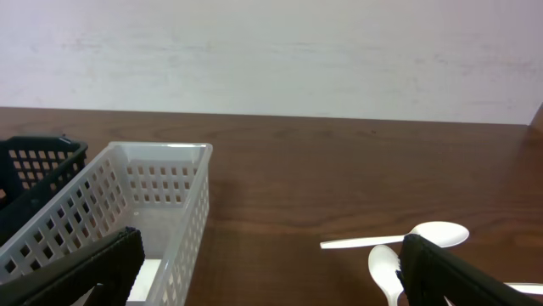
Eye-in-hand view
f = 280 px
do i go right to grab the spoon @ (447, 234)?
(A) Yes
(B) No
A
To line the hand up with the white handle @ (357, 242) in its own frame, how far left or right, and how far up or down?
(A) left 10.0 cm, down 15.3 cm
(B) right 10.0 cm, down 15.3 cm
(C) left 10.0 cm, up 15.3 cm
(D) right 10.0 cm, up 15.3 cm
B
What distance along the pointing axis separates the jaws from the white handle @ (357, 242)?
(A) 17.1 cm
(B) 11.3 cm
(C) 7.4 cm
A
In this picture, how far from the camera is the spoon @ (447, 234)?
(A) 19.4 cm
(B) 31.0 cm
B
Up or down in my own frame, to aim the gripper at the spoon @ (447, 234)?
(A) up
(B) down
B
